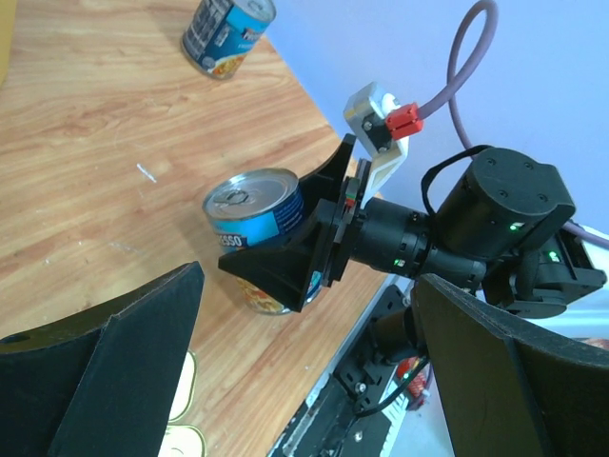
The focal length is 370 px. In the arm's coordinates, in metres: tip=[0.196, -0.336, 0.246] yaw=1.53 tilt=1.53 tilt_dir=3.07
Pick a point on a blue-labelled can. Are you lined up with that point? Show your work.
Blue-labelled can: pixel (254, 207)
Where the gripper would land, going straight down: (130, 387)
Offset right in the image ≈ 0.022 m
Offset up in the image ≈ 0.119 m
Image right, in the arm's axes = (cos(yaw), sin(yaw)) = (cos(1.53), sin(1.53)) = (0.041, 0.999)
Image up, in the arm's axes = (-sin(yaw), cos(yaw)) = (-0.999, 0.041)
Move = offset right × image right + offset up × image up = 0.022 × (0.041, 0.999) + 0.119 × (-0.999, 0.041) = (-0.118, 0.027) m
Target = tip + move = (0.196, -0.336) + (-0.118, 0.027) = (0.078, -0.309) m
Length of the move = √((-0.118)² + 0.027²) = 0.121 m
Lined up (within 0.02 m)? 0.121 ≥ 0.02, so no
